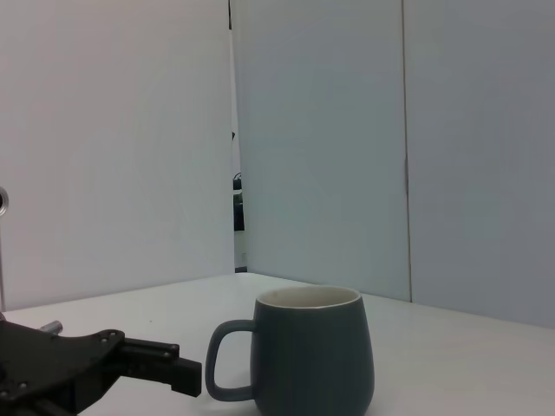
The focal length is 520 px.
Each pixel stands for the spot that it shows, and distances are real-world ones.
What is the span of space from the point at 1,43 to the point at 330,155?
1.638ft

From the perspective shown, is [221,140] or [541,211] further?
[221,140]

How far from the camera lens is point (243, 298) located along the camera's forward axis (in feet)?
2.579

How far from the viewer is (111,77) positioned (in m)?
0.843

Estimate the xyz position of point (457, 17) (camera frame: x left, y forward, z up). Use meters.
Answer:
(-0.210, 0.639, 0.231)

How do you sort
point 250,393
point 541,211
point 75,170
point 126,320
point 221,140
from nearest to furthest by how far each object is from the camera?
1. point 250,393
2. point 541,211
3. point 126,320
4. point 75,170
5. point 221,140

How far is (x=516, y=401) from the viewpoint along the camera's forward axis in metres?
0.399

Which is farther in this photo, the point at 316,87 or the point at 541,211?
the point at 316,87

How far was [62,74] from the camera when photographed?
2.608ft

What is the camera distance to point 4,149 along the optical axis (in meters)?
0.751

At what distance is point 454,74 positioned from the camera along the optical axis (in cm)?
64.9

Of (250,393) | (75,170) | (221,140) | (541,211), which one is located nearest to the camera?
(250,393)

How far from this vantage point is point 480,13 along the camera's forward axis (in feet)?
2.019

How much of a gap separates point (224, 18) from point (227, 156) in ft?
0.829

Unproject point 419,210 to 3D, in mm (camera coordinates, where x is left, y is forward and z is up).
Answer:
(-181, 703, -1)

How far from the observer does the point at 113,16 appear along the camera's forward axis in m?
0.841

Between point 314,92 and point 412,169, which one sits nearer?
point 412,169

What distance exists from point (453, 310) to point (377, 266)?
13.1 cm

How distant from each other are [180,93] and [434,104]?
454 mm

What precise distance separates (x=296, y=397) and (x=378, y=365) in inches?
5.96

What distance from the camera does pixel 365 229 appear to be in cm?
78.0

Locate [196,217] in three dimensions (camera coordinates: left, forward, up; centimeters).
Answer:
(15.8, 95.1, -1.4)

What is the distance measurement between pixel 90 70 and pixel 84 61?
16mm
